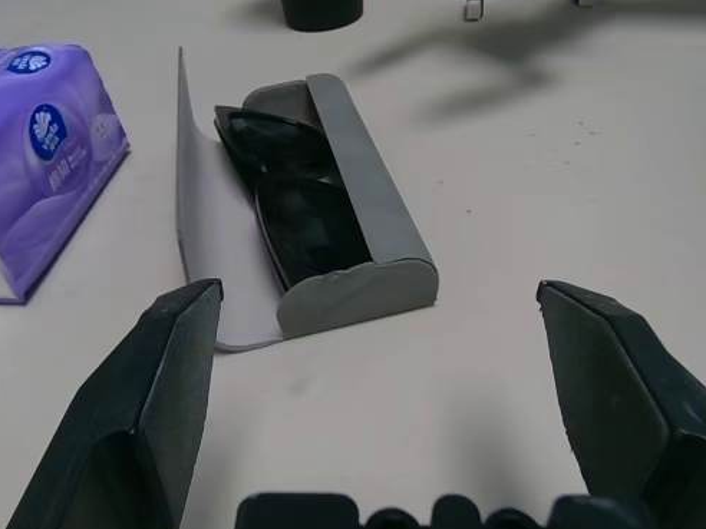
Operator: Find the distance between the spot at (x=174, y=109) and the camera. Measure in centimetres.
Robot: Depth: 34.8 cm.
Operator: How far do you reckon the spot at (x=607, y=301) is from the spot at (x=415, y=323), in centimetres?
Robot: It's about 9.2 cm.
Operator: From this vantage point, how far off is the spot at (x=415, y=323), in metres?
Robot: The spot at (x=415, y=323) sits about 0.197 m away.
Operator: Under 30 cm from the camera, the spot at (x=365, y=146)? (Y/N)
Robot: Y
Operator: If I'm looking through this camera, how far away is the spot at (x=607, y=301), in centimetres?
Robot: I'd say 10.9 cm.
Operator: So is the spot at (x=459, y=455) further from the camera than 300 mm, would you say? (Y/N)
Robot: N
